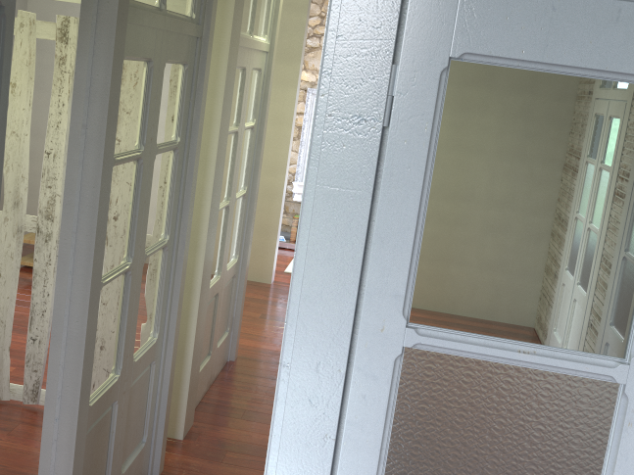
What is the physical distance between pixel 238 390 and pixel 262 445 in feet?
2.50

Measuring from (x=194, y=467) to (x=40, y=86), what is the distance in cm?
491

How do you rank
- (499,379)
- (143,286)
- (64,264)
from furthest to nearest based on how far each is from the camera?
(143,286)
(64,264)
(499,379)

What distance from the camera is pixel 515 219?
4.67 feet

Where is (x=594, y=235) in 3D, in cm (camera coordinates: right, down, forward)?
(45, 0, 141)

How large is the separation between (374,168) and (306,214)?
14cm

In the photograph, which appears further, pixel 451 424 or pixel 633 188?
pixel 451 424

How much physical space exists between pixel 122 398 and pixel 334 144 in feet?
7.83

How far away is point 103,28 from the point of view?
2.62 meters

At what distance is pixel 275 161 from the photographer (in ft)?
25.9

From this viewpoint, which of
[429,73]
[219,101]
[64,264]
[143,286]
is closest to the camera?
[429,73]

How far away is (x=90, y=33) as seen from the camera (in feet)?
8.63

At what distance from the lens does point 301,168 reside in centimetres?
984

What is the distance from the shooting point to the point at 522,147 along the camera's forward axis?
140 cm

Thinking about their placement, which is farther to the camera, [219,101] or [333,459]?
[219,101]

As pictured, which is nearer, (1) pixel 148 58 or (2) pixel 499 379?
(2) pixel 499 379

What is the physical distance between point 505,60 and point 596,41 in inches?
5.5

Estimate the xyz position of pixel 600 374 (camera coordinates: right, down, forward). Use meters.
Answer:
(0.46, 0.22, 1.44)

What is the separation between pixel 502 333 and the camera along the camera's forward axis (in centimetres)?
146

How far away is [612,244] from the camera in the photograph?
1412 mm

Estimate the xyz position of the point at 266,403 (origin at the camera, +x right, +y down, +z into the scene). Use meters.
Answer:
(-0.31, 1.00, 5.28)

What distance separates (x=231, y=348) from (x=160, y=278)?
6.99 ft

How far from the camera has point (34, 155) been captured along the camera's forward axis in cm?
814
